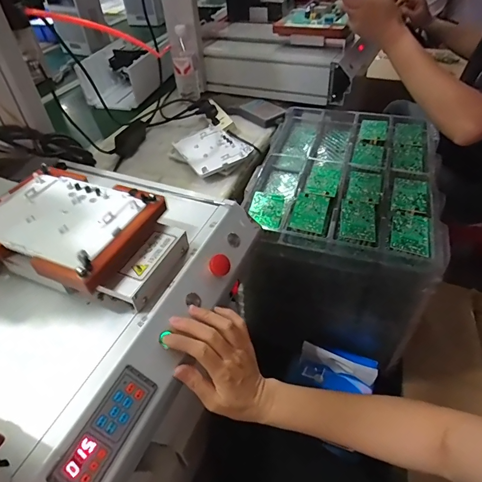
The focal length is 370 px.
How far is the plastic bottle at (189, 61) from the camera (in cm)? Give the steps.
Edges: (177, 24), (192, 99)
Real size ≈ 22.5 cm
Apparent size = √((192 - 177)² + (99 - 24)²) = 76 px
Depth = focal length · real size / apparent size = 370 · 22.5 / 76 = 109.5 cm
